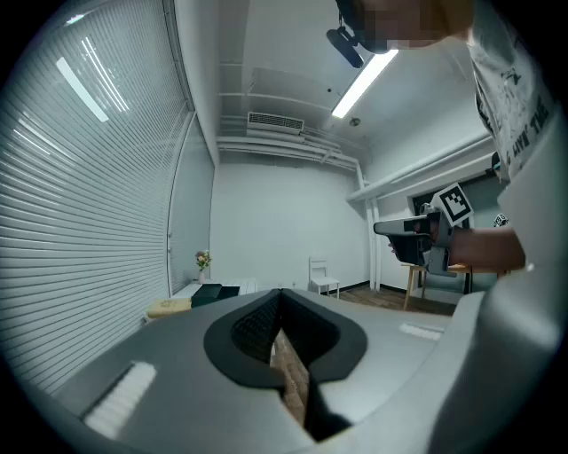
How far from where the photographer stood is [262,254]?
2248 mm

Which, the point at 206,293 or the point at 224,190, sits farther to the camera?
the point at 224,190

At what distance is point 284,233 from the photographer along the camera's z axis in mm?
2412

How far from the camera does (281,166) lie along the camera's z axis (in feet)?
8.61

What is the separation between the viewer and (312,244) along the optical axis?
2533 millimetres

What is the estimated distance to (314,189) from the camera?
107.71 inches

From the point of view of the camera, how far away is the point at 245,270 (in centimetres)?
212.9

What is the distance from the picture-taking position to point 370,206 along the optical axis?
2.66m

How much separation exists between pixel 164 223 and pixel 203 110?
1338 millimetres

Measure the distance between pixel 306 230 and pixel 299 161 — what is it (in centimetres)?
149.7

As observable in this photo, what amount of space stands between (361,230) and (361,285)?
1.30m

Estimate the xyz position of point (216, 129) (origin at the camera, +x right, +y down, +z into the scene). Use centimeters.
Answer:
(-104.4, -152.1, 174.0)

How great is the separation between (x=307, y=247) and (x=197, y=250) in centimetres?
183.7

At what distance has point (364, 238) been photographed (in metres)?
2.92

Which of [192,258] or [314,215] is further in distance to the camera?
[314,215]

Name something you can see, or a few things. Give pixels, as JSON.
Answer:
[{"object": "distant table", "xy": [240, 285]}]

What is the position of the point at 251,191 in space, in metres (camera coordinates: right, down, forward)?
(-0.552, -0.593, 2.370)

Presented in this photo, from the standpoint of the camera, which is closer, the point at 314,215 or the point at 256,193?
the point at 256,193
